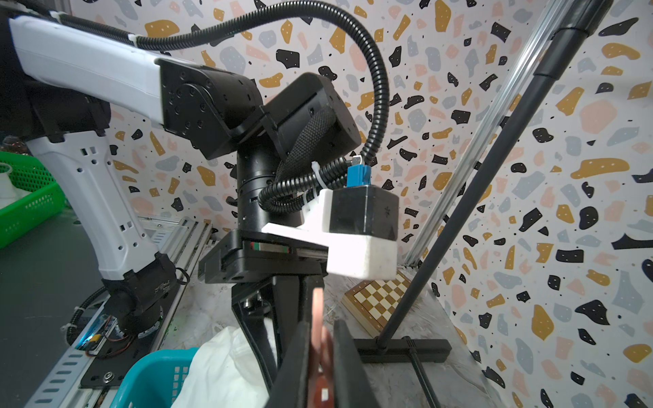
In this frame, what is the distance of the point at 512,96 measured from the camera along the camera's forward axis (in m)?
0.614

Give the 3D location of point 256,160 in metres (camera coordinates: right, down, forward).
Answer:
(-0.057, -0.034, 0.201)

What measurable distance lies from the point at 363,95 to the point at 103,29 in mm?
507

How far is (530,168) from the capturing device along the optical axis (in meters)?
0.558

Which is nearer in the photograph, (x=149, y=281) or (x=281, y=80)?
(x=149, y=281)

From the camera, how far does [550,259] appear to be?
19.36 inches

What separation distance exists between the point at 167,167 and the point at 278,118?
58.2cm

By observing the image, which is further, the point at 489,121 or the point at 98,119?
the point at 489,121

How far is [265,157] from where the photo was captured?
0.202 m

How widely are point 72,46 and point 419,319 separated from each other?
80.2cm

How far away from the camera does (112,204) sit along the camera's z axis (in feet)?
1.030

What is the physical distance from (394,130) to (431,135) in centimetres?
11.5

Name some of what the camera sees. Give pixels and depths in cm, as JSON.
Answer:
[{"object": "clothespin", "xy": [318, 324], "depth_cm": 9.8}]

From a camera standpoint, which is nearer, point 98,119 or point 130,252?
point 98,119

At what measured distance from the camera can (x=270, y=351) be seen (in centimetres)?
16.6

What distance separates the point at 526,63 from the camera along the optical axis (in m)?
0.583

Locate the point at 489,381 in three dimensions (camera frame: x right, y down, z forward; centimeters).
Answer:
(41.4, 41.3, 56.4)

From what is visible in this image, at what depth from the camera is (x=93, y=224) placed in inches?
12.05
